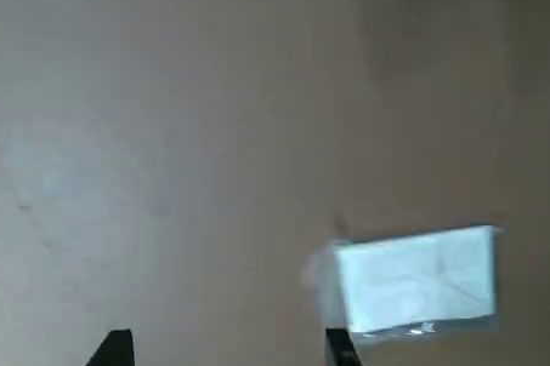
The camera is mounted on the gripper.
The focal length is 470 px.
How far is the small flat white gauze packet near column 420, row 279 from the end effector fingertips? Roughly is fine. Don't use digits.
One hundred seventy-five millimetres
